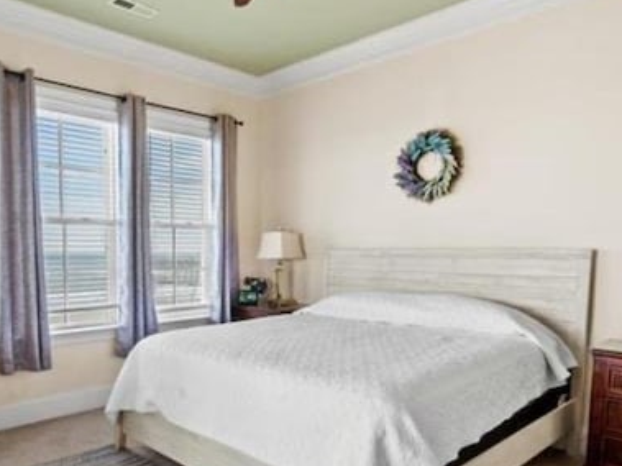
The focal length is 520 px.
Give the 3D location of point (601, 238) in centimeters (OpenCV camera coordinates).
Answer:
(164, 3, 329)

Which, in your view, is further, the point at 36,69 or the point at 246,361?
the point at 36,69

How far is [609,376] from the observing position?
2856 millimetres

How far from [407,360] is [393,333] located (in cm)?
64

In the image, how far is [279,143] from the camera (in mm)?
5005

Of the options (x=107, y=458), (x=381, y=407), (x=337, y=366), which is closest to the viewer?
(x=381, y=407)

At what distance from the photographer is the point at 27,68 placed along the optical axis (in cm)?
329

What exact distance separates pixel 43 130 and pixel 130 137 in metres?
0.64

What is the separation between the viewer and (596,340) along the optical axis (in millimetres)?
3306

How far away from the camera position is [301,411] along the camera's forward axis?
2069 mm

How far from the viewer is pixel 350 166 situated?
14.6ft

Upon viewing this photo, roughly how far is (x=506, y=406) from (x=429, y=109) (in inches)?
87.3

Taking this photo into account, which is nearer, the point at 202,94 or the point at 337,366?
the point at 337,366

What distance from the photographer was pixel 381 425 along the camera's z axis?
1.89 meters

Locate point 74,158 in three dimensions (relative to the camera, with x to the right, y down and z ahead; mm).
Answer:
(-1763, -557, 3623)

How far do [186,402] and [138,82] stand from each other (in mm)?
2646

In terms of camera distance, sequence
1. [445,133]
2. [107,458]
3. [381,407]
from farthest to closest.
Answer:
[445,133], [107,458], [381,407]

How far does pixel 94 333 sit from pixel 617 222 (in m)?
3.48

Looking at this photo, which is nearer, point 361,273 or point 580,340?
point 580,340

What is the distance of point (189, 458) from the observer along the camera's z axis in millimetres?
2538

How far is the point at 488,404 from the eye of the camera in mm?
2413

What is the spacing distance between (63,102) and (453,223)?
2936mm

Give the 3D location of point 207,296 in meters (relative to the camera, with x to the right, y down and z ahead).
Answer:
(-0.95, 0.58, 4.62)
